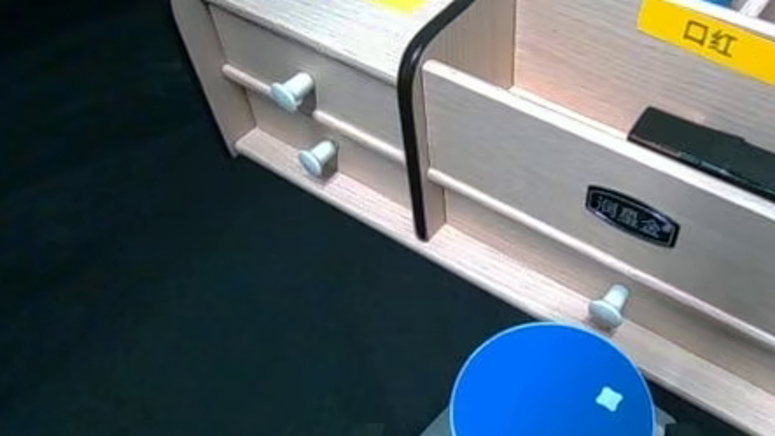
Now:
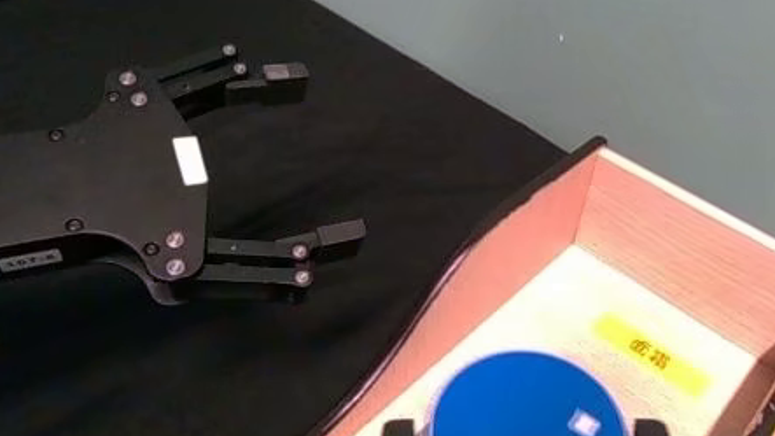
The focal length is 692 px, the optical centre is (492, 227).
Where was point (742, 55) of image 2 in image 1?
out of view
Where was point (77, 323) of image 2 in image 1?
[44, 8]
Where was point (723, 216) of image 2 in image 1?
out of view
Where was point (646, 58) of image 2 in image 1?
out of view
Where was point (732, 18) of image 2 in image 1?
out of view
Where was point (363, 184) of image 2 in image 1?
out of view
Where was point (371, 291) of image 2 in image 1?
out of view
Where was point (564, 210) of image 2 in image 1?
out of view
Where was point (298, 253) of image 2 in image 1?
out of view
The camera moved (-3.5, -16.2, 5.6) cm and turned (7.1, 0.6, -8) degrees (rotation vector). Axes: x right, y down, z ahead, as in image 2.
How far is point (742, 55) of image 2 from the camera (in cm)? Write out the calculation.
Same point in image 1: out of view, so can't triangulate
Estimated depth ≈ 39.6 cm
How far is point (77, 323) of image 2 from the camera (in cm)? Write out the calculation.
Same point in image 1: (44, 8)
Lens distortion: small
With the camera's turn undone = (44, 8) rotated by (-7.1, -0.6, 8) degrees = (78, 40)
Shift in y = 40 - 323 = -283 px
Pixels from centre = 40 - 227 = -187 px
Depth = (focal length × move down - pixels from centre × move ahead) / shift = (692 × (-16.2) - (-187) × 5.6) / (-283) = (-11210.4 - (-1047.2)) / (-283) = -10163.2 / (-283) = 35.9 cm
